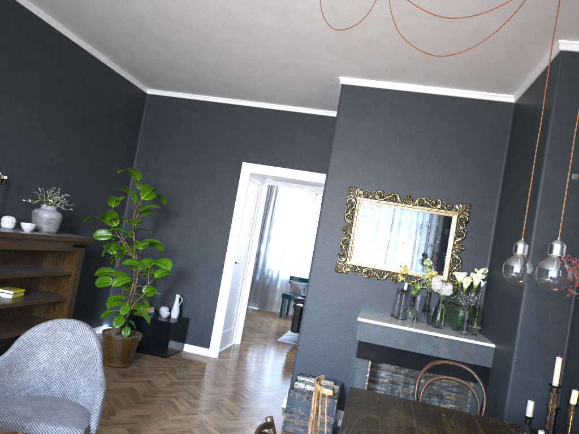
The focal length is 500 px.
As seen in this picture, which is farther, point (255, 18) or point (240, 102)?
point (240, 102)

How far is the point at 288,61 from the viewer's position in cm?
439

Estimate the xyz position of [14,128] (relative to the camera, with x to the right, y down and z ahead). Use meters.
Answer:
(-2.27, -0.80, 4.13)

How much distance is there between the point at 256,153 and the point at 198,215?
3.30 feet

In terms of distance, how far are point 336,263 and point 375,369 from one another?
0.97 m

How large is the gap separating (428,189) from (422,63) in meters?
1.07

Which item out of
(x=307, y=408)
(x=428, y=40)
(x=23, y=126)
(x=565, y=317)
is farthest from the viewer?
(x=23, y=126)

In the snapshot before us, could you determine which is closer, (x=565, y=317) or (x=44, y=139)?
(x=565, y=317)

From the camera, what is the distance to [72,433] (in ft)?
7.73

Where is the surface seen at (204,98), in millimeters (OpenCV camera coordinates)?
(-1018, -1520, 5997)

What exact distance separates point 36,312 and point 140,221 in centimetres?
126

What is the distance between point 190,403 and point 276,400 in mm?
842

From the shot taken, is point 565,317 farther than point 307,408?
No

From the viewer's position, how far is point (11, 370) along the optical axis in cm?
261

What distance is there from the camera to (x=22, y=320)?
173 inches

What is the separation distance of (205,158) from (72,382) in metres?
3.65

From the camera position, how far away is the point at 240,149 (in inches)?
232

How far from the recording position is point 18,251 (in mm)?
4349

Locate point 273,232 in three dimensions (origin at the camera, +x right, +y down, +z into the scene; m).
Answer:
(-0.32, 0.16, 10.41)

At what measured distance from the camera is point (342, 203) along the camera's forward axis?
14.7 feet

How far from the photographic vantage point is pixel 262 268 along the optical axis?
34.1 feet

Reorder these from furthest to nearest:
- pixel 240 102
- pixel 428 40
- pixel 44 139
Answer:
pixel 240 102
pixel 44 139
pixel 428 40

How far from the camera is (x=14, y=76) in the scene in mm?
4044
